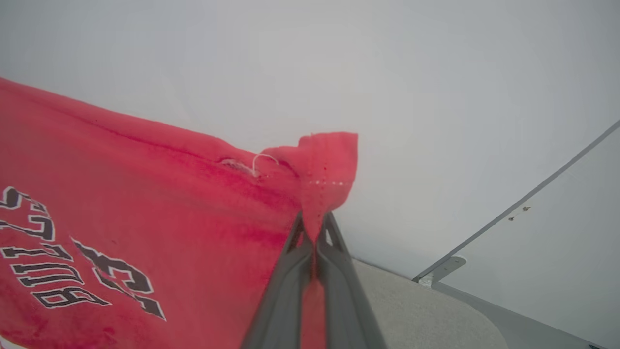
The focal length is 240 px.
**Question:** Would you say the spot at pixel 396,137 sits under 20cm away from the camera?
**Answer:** no

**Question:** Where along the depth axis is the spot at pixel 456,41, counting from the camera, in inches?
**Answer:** Somewhere near 11in.

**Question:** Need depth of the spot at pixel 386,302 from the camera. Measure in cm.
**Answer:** It's roughly 40cm from the lens.

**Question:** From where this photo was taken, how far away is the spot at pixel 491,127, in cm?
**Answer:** The spot at pixel 491,127 sits about 34cm away.

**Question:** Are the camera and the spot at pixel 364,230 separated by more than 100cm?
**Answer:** no

